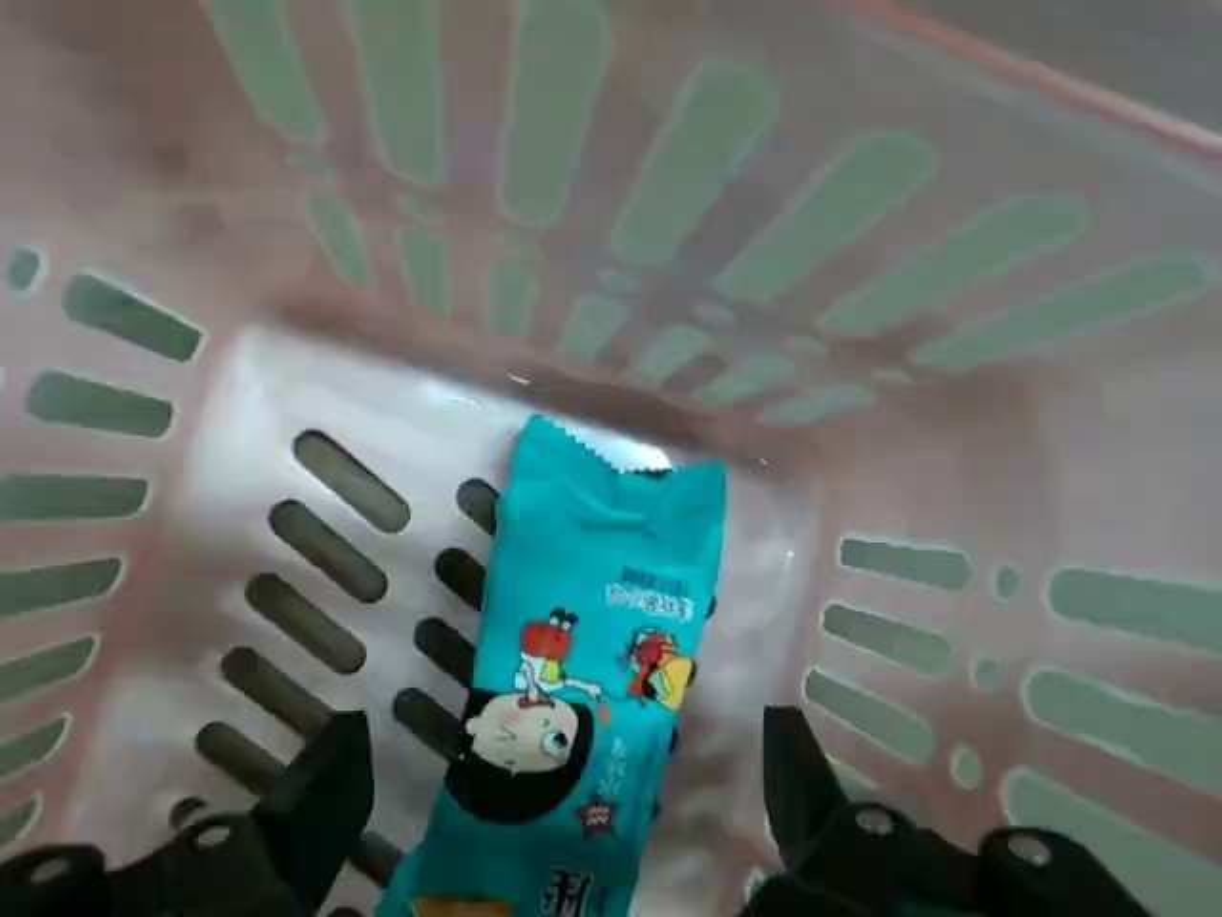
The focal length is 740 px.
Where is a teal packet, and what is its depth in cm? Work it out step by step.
Location: (575, 669)
Endpoints: (473, 669), (679, 727)
Apparent size = sqrt((679 - 473)^2 + (727 - 669)^2) = 214 px
Real size: about 4.5 cm
Depth = focal length * real size / apparent size = 740 * 4.5 / 214 = 15.6 cm
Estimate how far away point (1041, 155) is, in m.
0.064
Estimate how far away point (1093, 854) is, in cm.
9.5
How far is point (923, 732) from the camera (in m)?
0.133
